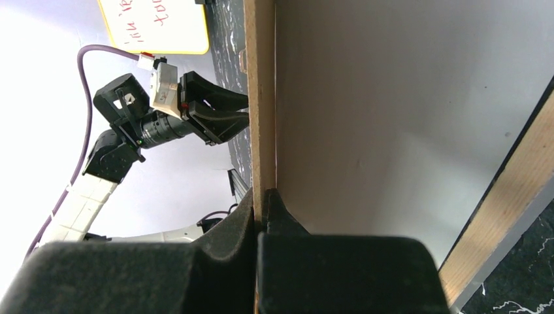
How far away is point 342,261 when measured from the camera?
32mm

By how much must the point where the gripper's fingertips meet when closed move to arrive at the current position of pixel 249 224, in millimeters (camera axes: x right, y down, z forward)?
(-1, 4, -53)

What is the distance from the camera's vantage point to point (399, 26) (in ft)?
0.577

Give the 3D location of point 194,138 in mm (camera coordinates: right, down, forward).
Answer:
(-262, -68, 893)

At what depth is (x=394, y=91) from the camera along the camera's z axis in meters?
0.190

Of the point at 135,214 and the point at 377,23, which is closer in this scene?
the point at 377,23

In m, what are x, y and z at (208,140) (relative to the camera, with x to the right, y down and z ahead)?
(-0.115, -0.033, 0.473)

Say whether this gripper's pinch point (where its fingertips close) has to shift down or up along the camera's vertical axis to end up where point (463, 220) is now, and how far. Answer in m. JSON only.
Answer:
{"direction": "down", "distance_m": 0.019}

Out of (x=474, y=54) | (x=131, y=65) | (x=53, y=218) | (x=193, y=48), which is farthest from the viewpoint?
(x=131, y=65)

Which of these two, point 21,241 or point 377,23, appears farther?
point 21,241

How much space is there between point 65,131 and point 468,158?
3.026 feet

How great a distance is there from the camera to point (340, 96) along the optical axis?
9.23 inches

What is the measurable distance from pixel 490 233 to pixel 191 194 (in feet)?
2.930

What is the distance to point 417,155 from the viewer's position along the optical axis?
18.6 cm

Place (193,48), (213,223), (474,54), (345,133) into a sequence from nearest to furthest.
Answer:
(474,54)
(345,133)
(213,223)
(193,48)

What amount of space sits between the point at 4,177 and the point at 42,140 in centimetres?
13.9

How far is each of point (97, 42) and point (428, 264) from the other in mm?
911

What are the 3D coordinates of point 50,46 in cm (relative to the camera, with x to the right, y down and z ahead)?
(-56.9, -28.5, 70.1)

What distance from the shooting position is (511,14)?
0.407 ft

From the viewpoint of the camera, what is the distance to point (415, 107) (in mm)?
179

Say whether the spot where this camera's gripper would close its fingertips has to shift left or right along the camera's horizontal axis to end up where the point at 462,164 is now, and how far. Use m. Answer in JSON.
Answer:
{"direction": "right", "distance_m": 0.114}

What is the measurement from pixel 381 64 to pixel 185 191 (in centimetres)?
85.1

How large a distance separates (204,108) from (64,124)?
582 mm

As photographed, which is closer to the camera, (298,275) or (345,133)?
(298,275)

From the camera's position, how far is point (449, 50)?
154 mm

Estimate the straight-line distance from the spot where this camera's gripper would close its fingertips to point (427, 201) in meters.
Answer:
0.115

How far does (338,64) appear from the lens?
0.744ft
